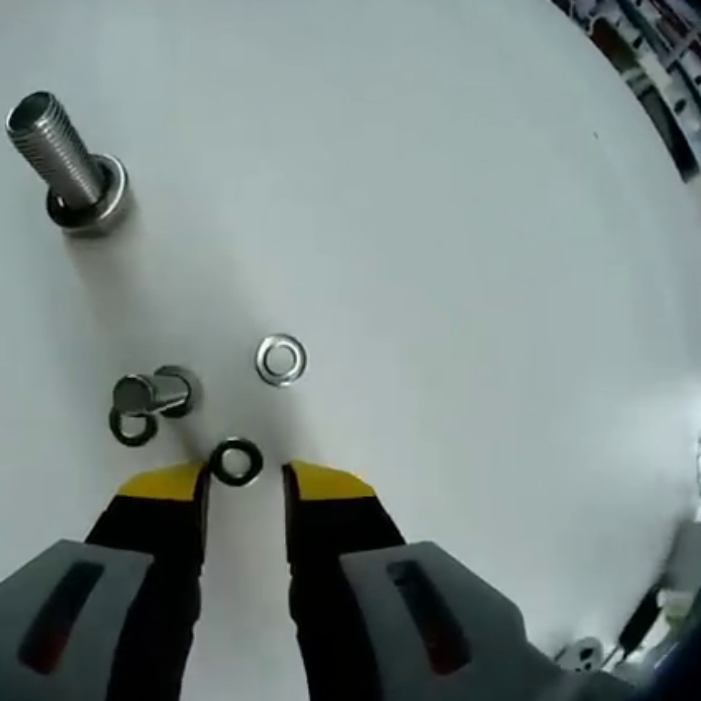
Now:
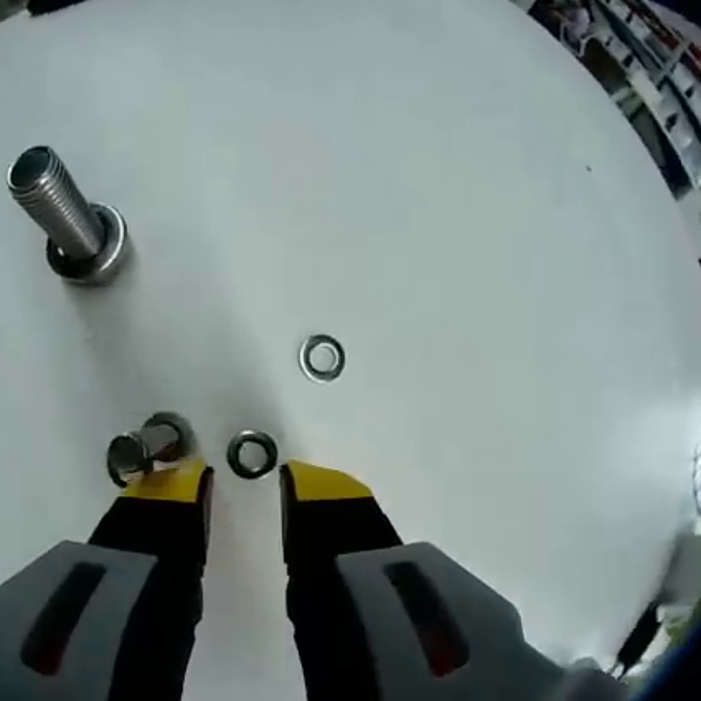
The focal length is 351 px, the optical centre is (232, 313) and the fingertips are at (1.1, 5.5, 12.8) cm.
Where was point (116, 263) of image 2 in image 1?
[117, 212]
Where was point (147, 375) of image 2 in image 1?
[150, 328]
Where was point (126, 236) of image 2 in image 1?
[126, 185]
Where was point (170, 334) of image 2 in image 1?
[173, 284]
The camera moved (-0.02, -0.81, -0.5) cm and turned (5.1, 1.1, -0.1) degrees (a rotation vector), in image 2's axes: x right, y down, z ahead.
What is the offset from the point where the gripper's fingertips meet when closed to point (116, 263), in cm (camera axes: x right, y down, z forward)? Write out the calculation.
Match in image 1: (117, 212)
Lens distortion: too large to triangulate
Estimated depth ≈ 13.6 cm
Right of the camera ≈ -4.7 cm
Down from the camera ≈ -2.0 cm
Offset = (right, down, depth) - fingertips = (-4.7, -2.0, 13.6) - (1.1, 5.5, 12.8) = (-5.8, -7.5, 0.8) cm
Is that point where the fingertips would close? no
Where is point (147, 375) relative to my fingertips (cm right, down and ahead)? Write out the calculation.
Match in image 1: (150, 328)
Lens distortion: too large to triangulate
Estimated depth ≈ 13.5 cm
Right of the camera ≈ -3.4 cm
Down from the camera ≈ 2.5 cm
Offset = (right, down, depth) - fingertips = (-3.4, 2.5, 13.5) - (1.1, 5.5, 12.8) = (-4.5, -3.0, 0.7) cm
Is that point where the fingertips would close? no
